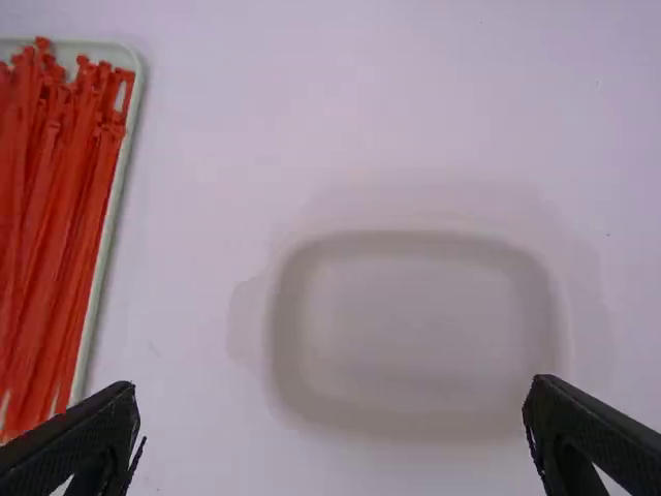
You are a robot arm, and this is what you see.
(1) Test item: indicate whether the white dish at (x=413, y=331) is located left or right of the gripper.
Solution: right
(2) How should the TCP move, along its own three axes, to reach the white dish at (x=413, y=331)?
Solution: 5.8 cm right / 10.6 cm down / 16.9 cm forward
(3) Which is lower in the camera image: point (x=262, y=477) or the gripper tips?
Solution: point (x=262, y=477)
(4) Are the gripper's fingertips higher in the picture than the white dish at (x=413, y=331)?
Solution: no
